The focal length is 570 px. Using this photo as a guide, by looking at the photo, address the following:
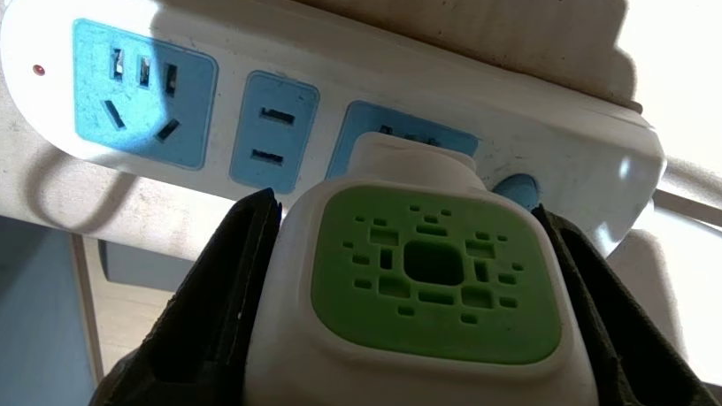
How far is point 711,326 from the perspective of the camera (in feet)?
0.743

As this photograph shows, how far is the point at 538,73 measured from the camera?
0.169 metres

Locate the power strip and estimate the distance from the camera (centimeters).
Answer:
(158, 88), 15.2 centimeters

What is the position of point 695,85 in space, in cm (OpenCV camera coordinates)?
(9.6, -3.4, 16.9)

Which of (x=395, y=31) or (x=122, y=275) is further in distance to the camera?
(x=122, y=275)

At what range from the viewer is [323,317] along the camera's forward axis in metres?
0.077

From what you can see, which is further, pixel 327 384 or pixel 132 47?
pixel 132 47

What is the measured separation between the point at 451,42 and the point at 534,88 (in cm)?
2.7

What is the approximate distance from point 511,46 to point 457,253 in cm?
9.6

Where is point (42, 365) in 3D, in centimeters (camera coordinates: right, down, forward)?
(-64.4, 32.9, 113.3)

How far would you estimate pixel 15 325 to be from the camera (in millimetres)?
1069

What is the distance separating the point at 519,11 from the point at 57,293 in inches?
50.84

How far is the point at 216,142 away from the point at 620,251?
14.7 cm

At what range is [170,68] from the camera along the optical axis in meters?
0.150

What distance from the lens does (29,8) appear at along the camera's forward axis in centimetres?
14.5

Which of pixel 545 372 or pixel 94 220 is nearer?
pixel 545 372

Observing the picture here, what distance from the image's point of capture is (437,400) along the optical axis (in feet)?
0.232

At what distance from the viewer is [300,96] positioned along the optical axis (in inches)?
6.01
